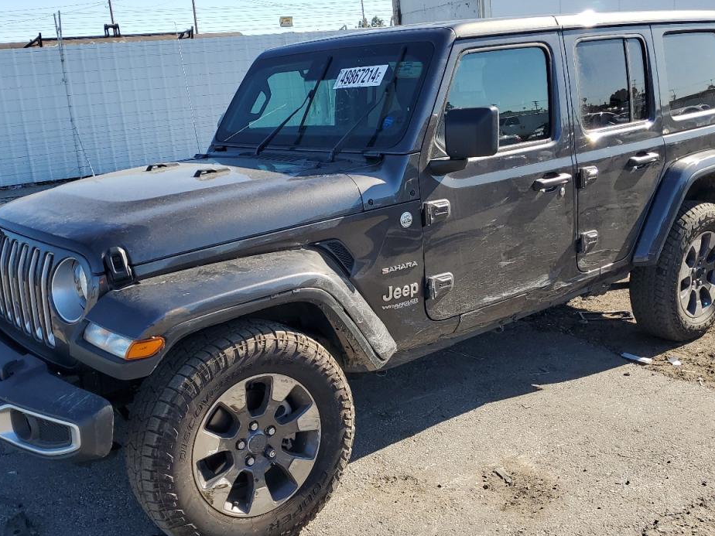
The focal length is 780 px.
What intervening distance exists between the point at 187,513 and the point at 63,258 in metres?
1.08

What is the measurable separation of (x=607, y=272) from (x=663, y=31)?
1.54 m

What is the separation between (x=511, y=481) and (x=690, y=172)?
239cm

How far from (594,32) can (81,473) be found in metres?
3.60

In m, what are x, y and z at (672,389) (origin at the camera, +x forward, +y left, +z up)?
(4.48, -1.78, -0.69)

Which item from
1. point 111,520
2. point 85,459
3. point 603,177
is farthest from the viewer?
point 603,177

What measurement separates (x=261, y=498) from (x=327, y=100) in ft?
6.64

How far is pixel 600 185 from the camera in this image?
4.38 meters

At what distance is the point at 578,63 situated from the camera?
431 cm

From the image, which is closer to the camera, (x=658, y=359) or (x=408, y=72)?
(x=408, y=72)

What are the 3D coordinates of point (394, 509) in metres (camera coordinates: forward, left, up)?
(3.38, -0.16, -1.05)

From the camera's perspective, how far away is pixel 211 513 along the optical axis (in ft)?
9.54

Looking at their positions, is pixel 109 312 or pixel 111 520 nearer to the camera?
pixel 109 312

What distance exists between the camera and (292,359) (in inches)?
118

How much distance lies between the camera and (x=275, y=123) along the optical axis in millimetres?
4275

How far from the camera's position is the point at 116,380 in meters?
3.18

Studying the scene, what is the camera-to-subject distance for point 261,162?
13.2 feet

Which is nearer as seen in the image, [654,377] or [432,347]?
[432,347]

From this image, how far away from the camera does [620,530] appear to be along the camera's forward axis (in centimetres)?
314

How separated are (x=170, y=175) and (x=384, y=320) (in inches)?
49.7

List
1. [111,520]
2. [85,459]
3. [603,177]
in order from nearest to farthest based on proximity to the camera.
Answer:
[85,459] → [111,520] → [603,177]

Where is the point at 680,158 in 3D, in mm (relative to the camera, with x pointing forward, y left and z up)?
(4909, -1987, 670)

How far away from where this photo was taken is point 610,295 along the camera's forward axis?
623 centimetres
